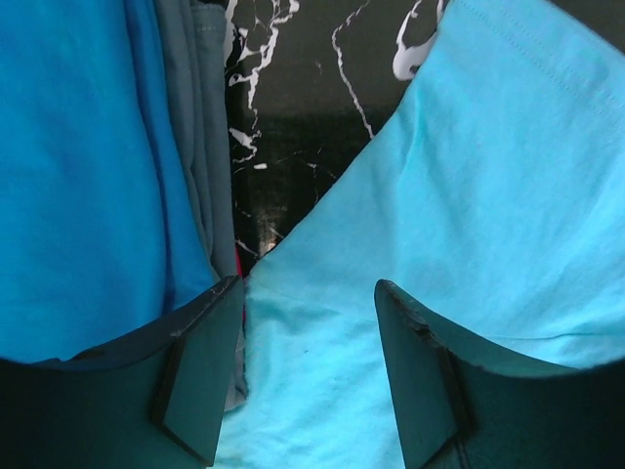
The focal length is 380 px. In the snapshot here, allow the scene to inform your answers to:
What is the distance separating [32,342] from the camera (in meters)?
0.146

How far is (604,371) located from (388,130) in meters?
0.151

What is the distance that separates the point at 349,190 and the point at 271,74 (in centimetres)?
6.5

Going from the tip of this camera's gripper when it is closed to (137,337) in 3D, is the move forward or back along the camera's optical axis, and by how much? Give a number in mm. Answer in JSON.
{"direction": "back", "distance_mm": 65}

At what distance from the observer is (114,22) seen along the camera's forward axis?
0.124 meters

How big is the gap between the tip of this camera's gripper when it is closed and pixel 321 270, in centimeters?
4.0

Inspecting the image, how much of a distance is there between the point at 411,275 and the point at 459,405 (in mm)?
120

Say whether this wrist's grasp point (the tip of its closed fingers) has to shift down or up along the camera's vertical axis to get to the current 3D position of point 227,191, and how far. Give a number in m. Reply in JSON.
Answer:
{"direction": "up", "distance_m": 0.041}

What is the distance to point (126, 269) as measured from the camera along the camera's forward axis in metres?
0.146

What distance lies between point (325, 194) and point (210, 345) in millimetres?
101

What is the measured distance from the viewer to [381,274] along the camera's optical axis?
187 millimetres

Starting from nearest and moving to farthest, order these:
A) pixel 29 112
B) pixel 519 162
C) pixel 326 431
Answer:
pixel 29 112
pixel 519 162
pixel 326 431

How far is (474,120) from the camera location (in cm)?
16.8

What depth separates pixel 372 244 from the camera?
185 millimetres

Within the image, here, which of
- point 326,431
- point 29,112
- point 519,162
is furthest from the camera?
point 326,431

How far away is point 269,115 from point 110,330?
0.116 meters

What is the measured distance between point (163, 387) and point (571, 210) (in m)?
0.181

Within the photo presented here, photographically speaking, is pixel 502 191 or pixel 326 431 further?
pixel 326 431

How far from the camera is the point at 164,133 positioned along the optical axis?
0.454ft

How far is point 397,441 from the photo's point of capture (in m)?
0.204

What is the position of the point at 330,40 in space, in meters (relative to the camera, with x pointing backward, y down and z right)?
(-0.172, -0.090, 0.008)

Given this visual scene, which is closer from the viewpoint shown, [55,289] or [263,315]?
[55,289]

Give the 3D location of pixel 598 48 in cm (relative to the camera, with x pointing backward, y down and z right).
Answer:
(-15.8, -7.9, 11.9)

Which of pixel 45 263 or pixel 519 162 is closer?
pixel 45 263

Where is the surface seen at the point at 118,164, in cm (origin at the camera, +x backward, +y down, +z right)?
(-13.7, -2.7, -7.1)

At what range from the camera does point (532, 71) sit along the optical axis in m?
0.162

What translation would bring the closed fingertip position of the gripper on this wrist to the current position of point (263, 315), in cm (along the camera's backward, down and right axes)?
(-4.1, 1.9, -2.3)
